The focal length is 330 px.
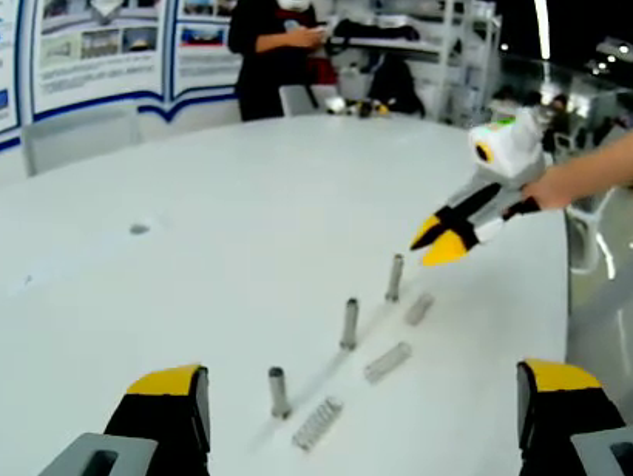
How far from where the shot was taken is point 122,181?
0.662m

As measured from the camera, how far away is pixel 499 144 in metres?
0.290

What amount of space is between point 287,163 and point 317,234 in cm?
36.8

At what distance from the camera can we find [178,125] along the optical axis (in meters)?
2.166

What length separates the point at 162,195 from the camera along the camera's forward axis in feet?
1.989

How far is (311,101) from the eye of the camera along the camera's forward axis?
5.111 ft

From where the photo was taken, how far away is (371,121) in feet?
4.885

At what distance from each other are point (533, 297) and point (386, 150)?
0.715 metres

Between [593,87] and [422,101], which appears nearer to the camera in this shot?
[422,101]

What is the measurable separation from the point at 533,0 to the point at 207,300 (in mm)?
5679

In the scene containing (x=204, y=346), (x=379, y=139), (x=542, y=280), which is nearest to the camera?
(x=204, y=346)

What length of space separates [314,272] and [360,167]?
46.9 cm

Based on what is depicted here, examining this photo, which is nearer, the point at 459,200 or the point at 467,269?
the point at 459,200

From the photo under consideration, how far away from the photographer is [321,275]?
1.354ft

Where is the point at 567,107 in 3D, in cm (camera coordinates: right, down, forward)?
(388.7, -201.5, 370.9)

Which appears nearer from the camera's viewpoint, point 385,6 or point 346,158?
point 346,158

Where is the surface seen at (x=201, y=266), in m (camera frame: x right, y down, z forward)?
(-0.153, 0.039, 0.414)

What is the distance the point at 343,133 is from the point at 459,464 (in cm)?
112.9

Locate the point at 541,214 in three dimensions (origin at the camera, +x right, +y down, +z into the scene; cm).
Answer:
(50.7, -4.8, 61.7)

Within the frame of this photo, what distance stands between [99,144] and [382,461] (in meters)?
1.079

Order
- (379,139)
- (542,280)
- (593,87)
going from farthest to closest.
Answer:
(593,87)
(379,139)
(542,280)

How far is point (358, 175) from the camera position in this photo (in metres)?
0.758

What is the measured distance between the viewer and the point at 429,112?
222.1cm
